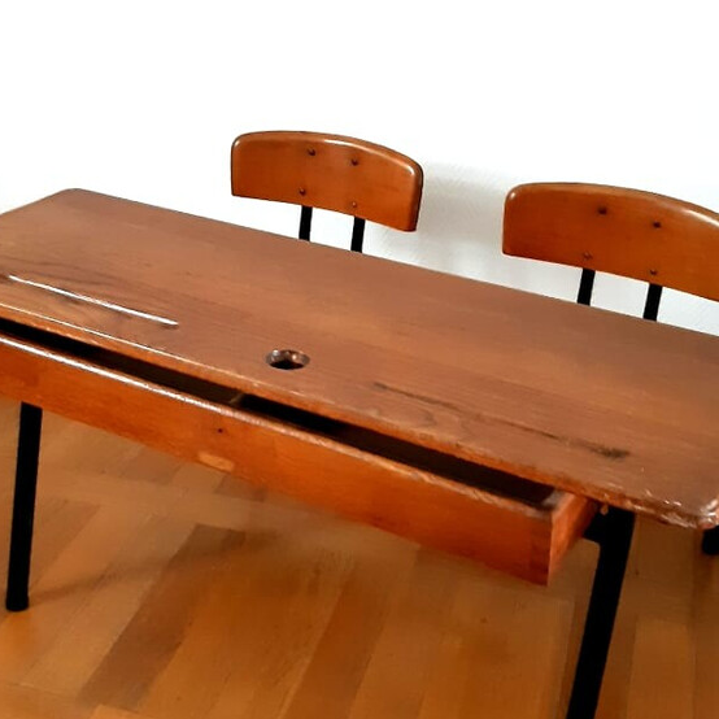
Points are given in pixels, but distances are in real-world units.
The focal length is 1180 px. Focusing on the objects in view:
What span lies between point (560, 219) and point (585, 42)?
0.47 m

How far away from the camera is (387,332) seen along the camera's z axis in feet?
5.34

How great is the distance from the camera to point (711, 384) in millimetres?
1542

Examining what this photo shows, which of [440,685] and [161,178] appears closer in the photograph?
[440,685]

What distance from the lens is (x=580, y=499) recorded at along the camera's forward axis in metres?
1.40

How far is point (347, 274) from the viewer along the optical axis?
183cm

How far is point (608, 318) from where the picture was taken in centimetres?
173

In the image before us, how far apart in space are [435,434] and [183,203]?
150 centimetres

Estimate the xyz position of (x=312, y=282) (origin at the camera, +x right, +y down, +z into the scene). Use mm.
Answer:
(-72, -116, 1785)

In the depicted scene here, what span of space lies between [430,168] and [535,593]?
0.92 m

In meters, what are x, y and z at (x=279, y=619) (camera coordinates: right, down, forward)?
(-0.14, 0.45, 2.03)

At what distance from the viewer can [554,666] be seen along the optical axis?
196 cm

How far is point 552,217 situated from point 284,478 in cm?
81

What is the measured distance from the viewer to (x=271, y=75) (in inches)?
99.7

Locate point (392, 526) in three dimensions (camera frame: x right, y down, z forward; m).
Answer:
(0.04, 0.21, 1.46)

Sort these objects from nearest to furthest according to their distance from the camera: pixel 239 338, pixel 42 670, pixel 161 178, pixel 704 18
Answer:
pixel 239 338 → pixel 42 670 → pixel 704 18 → pixel 161 178

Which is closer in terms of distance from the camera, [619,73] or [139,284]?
[139,284]

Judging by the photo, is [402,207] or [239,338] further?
[402,207]

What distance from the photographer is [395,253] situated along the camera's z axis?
260cm

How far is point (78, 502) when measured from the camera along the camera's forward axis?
2.33 meters

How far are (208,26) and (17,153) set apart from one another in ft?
1.92

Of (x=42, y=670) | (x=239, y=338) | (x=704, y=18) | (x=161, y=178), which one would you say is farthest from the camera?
(x=161, y=178)

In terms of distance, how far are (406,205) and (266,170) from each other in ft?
0.97
